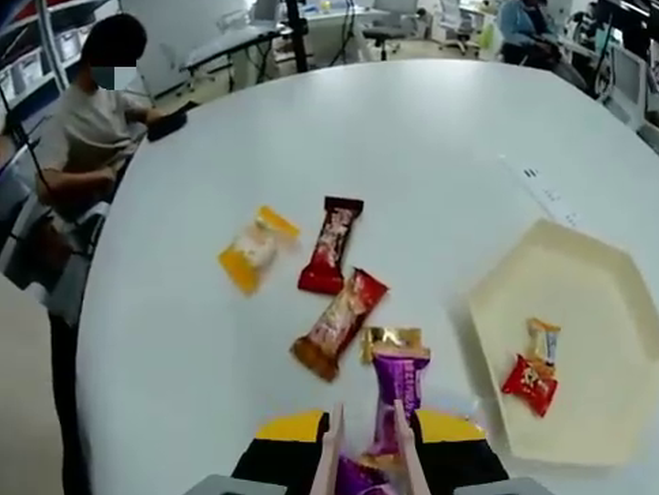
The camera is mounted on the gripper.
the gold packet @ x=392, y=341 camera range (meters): 0.191
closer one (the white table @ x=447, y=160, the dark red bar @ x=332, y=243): dark red bar
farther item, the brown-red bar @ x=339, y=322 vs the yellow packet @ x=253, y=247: yellow packet
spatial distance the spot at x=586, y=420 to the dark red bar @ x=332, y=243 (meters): 0.254
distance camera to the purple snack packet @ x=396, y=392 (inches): 6.2
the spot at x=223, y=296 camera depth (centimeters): 23.9
